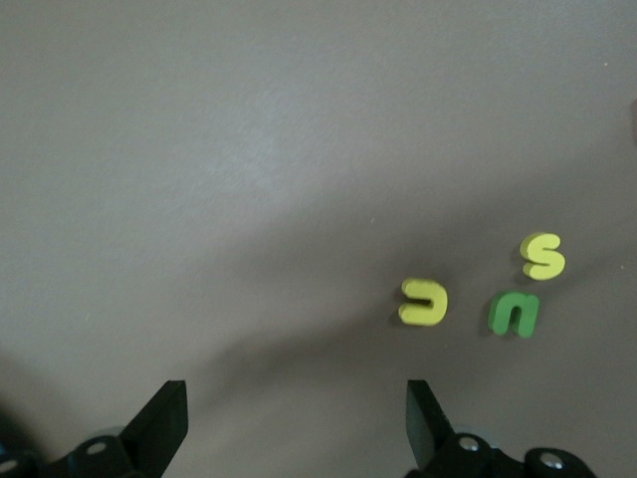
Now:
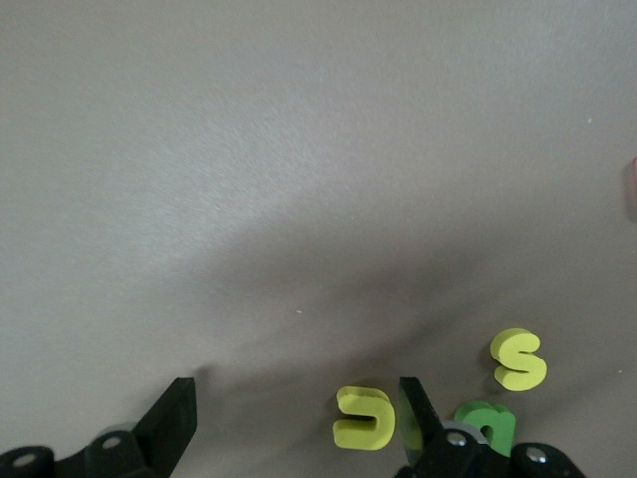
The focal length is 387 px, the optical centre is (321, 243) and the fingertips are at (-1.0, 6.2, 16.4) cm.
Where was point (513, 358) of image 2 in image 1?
[538, 254]
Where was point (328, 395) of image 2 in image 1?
[393, 286]
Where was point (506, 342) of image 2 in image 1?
[533, 241]
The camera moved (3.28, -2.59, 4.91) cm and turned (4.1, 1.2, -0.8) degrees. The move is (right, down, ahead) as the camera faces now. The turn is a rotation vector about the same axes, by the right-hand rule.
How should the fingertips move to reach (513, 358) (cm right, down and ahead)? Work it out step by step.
Same point in image 1: (538, 254)
Lens distortion: small
Without the rotation = (538, 254) rotated by (-4.1, -1.2, 0.8) degrees = (528, 284)
Parallax in y = 284 - 358 = -74 px
Pixels from centre = 284 - 243 = 41 px
Depth = (focal length * move down - pixels from centre * move ahead) / parallax = (387 * (-2.59) - 41 * 4.91) / (-74) = (-1002.33 - 201.31) / (-74) = -1203.64 / (-74) = 16.3 cm
Right of the camera = (x - centre x) * depth / focal length = (513 - 321) * 16.3 / 387 = 8.1 cm
Down from the camera = (y - centre y) * depth / focal length = (358 - 243) * 16.3 / 387 = 4.8 cm
From the fingertips = (right, down, depth) - fingertips = (8.1, 4.8, 16.3) - (-1.0, 6.2, 16.4) = (9.1, -1.4, -0.1) cm
Between the fingers? no
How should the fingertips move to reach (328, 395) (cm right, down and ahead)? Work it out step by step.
Same point in image 1: (393, 286)
Lens distortion: small
Without the rotation = (393, 286) rotated by (-4.1, -1.2, 0.8) degrees = (385, 315)
Parallax in y = 315 - 395 = -80 px
Pixels from centre = 315 - 243 = 72 px
Depth = (focal length * move down - pixels from centre * move ahead) / parallax = (387 * (-2.59) - 72 * 4.91) / (-80) = (-1002.33 - 353.52) / (-80) = -1355.85 / (-80) = 16.9 cm
Right of the camera = (x - centre x) * depth / focal length = (328 - 321) * 16.9 / 387 = 0.3 cm
Down from the camera = (y - centre y) * depth / focal length = (395 - 243) * 16.9 / 387 = 6.6 cm
From the fingertips = (right, down, depth) - fingertips = (0.3, 6.6, 16.9) - (-1.0, 6.2, 16.4) = (1.3, 0.4, 0.5) cm
Between the fingers? yes
